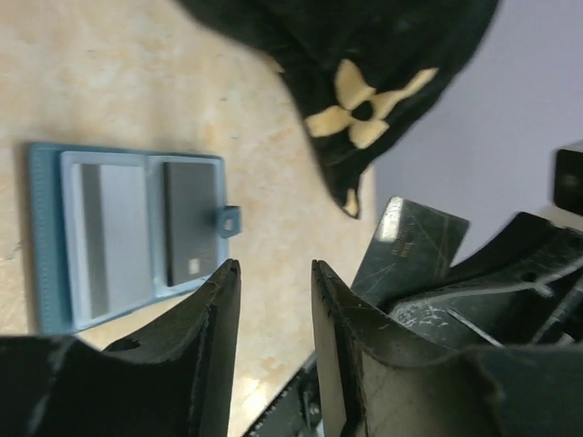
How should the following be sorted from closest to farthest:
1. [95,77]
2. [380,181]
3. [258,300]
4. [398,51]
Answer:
[95,77], [398,51], [258,300], [380,181]

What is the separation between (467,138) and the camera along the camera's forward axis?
679mm

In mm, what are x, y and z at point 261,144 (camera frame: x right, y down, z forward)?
(-29, -72, 384)

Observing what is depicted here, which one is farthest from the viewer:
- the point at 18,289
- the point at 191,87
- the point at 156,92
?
the point at 191,87

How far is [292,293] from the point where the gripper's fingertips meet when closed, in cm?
30.6

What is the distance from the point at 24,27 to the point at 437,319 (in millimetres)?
260

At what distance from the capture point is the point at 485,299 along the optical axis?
215 mm

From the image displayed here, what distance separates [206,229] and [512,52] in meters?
0.583

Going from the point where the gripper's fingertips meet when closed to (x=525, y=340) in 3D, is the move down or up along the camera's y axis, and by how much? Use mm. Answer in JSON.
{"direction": "down", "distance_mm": 46}

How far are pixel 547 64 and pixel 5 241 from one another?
2.340 feet

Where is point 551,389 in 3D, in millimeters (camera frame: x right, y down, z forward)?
(21, 14, 32)

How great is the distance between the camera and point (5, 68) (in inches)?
7.22

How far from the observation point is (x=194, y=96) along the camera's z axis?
0.299 m

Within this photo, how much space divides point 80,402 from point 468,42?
0.445 metres

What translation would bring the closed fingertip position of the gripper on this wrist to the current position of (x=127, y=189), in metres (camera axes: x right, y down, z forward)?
(-0.094, -0.037, 0.087)

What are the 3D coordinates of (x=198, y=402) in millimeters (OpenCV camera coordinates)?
(-16, 31, 65)

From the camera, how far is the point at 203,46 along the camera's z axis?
307mm

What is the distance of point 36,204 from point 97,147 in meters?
0.048

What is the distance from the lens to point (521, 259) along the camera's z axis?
8.84 inches

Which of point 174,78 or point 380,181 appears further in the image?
point 380,181

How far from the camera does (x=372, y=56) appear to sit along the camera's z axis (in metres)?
0.355

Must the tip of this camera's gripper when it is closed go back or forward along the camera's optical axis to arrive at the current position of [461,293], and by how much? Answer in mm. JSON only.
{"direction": "forward", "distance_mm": 57}

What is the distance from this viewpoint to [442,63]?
39.3 cm

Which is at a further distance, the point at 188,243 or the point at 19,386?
the point at 188,243

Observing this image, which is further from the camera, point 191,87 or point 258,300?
point 258,300

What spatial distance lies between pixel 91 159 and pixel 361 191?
1.587 feet

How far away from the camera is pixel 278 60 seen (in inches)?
14.39
